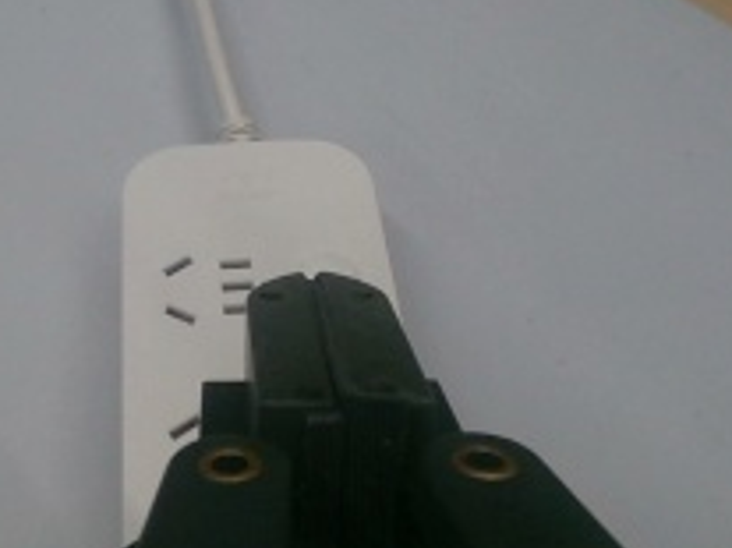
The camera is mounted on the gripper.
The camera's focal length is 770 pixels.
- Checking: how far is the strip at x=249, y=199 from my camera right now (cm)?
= 19.7
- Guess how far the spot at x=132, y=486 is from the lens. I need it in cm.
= 15.5
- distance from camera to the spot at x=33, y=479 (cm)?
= 18.1
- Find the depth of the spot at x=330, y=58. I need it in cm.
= 27.2
